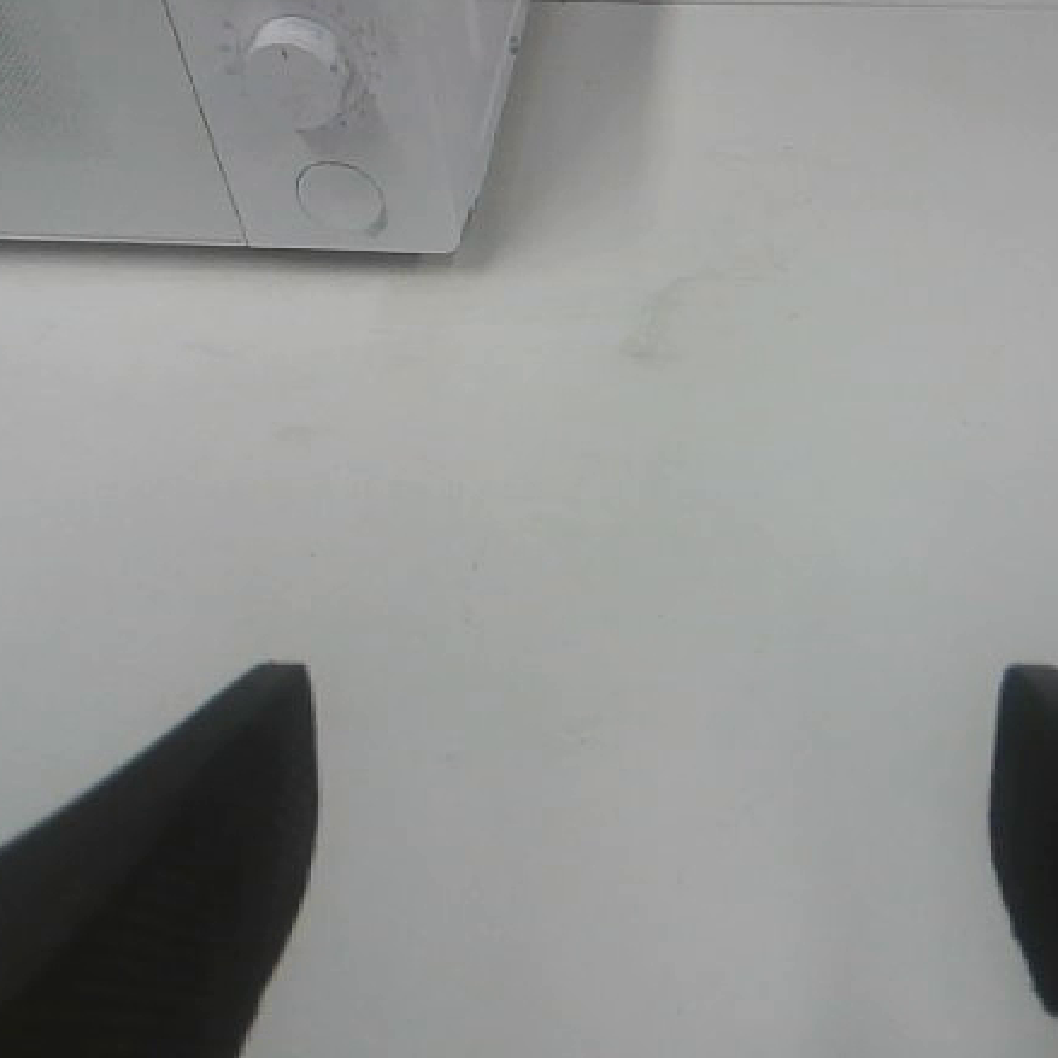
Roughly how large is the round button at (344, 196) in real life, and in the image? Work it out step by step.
Physical size ≈ 3.5 cm
Endpoints: (299, 193), (383, 200)
Size in pixels = √((383 - 299)² + (200 - 193)²) = 84 px
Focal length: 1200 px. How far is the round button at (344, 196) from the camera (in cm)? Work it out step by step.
Distance from the camera = focal length × physical size / size in pixels = 1200 × 3.5 / 84 = 50.0 cm
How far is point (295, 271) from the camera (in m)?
0.548
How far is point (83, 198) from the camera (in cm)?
52.1
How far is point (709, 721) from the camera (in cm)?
39.3
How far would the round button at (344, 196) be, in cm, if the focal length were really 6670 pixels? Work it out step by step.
Distance from the camera = focal length × physical size / size in pixels = 6670 × 3.5 / 84 = 277.9 cm
